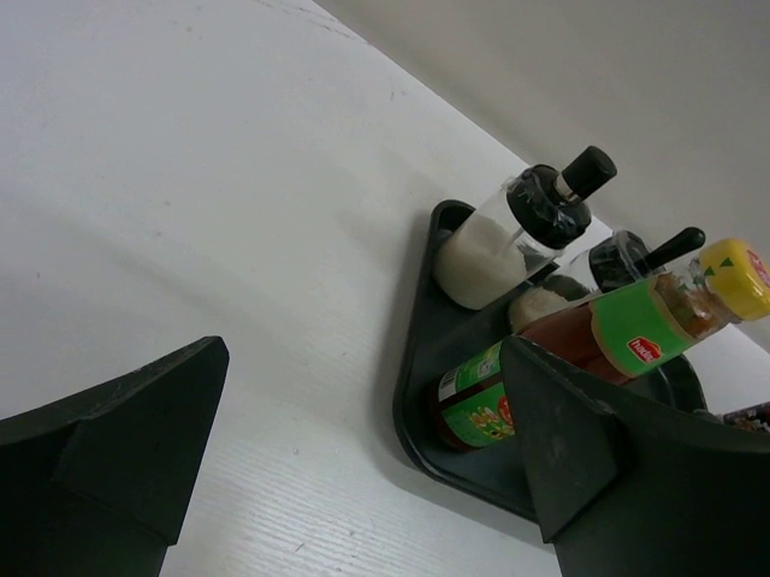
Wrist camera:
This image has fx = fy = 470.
How far ahead of the fingertips, along the gripper's axis, is the black tray at (448, 333)? Answer in inches. Roughly is fine. Leave out the unit.
5
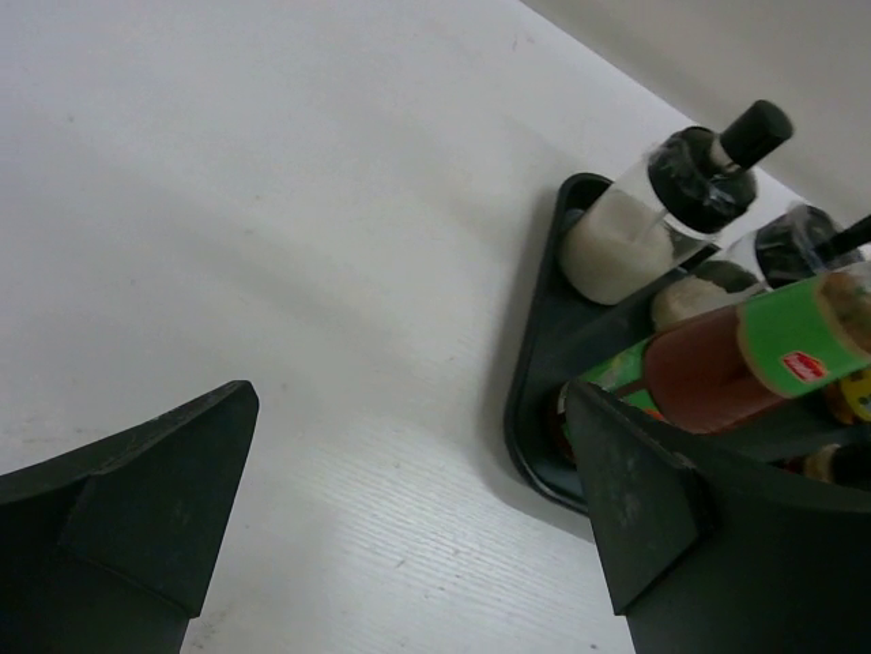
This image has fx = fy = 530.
How far ahead of the fingertips, along the gripper's axis, is the black tray at (573, 333)? Answer in inches. Roughly is fine. Leave out the unit.
5
